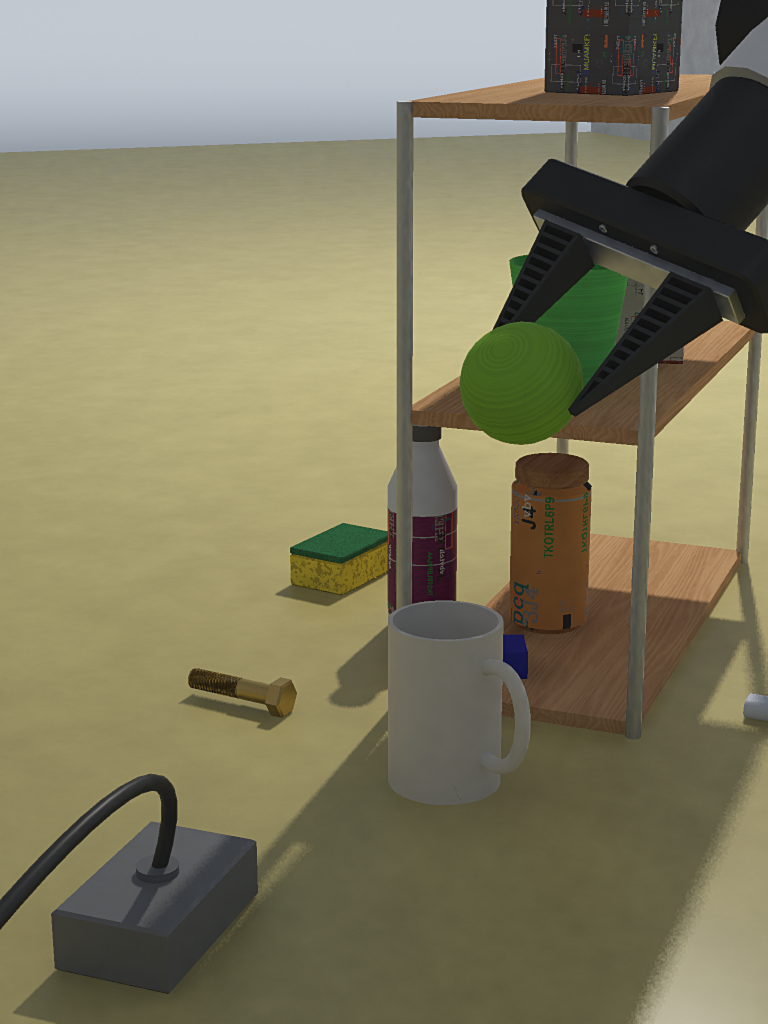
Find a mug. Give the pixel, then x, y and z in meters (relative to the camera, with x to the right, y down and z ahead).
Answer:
(450, 703), at (0.043, 0.123, 1.103)

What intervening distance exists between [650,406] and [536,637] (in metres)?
0.29

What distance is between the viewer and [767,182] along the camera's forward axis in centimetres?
86.3

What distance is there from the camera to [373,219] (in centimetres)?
391.5

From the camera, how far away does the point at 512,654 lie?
1.29m

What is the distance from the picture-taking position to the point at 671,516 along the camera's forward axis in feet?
5.68

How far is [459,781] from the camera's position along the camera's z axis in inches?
44.12

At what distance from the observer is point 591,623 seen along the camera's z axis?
1.41 m

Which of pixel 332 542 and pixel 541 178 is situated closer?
pixel 541 178

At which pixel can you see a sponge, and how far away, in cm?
[339, 559], 149.9 cm

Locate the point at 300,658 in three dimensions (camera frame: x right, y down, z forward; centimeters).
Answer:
(-6.6, 11.6, 137.0)

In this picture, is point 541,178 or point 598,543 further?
point 598,543

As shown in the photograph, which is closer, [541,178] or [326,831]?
[541,178]

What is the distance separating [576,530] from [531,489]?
1.92 inches

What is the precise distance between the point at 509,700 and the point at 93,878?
401mm

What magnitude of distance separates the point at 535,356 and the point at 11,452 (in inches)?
49.47

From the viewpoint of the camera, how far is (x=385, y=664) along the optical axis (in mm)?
1357

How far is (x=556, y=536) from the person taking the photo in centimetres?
136.0

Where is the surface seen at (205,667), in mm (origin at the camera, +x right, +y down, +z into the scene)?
(-140, 122, 1352)
